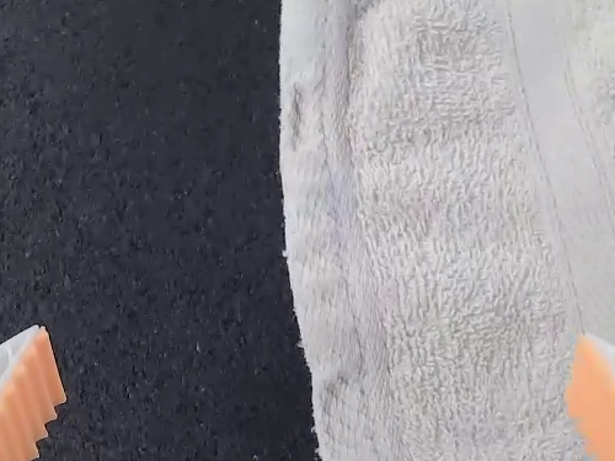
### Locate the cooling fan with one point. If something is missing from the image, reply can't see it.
can't see it

### What is the distance between the camera and the spot at pixel x=613, y=172? In millimetres, please. Number only.
168

### Estimate how far from the lens the towel @ x=474, y=200 is. In millimetres, please. Number only. If something is missing from the image, reply can't see it.
167

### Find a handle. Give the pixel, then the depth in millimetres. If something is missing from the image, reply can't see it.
can't see it

### Camera-to-spot at pixel x=273, y=375 range? In millimetres, please. Number only.
157

